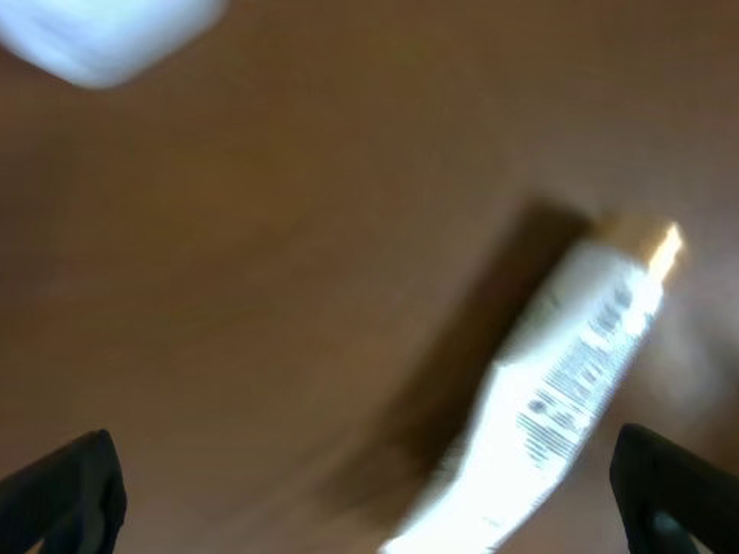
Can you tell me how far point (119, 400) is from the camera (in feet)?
0.75

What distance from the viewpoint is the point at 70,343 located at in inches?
8.72

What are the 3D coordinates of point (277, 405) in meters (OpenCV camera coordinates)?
(-0.044, 0.062, 0.239)

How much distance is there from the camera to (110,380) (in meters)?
0.23

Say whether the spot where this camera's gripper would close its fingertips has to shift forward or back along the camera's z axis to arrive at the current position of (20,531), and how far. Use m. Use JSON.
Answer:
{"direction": "back", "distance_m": 0.026}

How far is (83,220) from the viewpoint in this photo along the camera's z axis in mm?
217

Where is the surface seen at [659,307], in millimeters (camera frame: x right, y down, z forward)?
(155, 16, 265)

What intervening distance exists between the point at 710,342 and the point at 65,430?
330 mm

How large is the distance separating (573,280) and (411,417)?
4.01 inches

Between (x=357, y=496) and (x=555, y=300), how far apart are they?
136 mm

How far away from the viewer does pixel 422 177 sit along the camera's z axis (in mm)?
237

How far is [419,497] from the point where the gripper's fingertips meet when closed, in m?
0.18

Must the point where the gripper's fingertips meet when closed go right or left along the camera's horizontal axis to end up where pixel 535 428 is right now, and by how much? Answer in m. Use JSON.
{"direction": "right", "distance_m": 0.074}

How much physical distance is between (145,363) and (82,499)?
154mm

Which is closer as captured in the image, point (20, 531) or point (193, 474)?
point (20, 531)

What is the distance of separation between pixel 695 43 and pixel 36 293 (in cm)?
33.7

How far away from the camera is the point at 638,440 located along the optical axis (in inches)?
3.46

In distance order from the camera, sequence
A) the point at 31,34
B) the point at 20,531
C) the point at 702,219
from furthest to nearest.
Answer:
the point at 702,219 > the point at 31,34 > the point at 20,531

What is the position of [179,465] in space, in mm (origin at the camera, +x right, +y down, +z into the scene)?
(-90, 89, 235)

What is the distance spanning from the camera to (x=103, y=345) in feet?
0.73

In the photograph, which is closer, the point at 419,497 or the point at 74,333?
the point at 74,333

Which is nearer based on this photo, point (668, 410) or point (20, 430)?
point (20, 430)

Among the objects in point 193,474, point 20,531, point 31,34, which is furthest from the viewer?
point 193,474

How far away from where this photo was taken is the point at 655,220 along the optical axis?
24.2 cm

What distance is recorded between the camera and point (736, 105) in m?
0.26

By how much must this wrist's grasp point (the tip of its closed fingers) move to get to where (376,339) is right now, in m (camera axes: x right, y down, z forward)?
(0.004, -0.004, 0.148)

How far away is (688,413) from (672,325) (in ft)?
0.17
